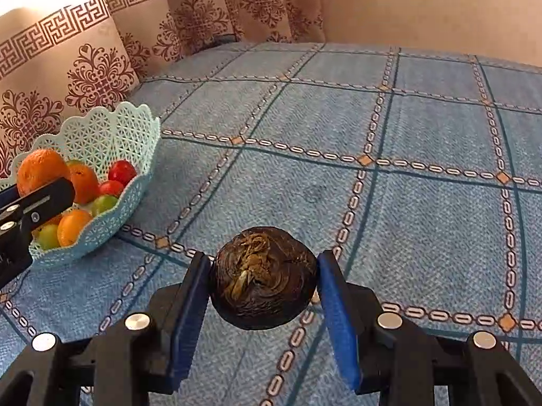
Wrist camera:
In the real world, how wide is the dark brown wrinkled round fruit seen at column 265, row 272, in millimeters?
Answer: I'd say 38mm.
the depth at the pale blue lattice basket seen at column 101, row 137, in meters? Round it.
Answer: 0.34m, roughly.
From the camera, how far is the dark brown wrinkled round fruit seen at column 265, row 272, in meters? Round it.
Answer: 0.11m or so.
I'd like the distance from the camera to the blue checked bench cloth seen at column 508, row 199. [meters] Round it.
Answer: Its depth is about 0.21m.
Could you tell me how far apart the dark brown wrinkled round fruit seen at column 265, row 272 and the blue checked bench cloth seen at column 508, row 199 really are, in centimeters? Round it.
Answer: I'd say 22cm.
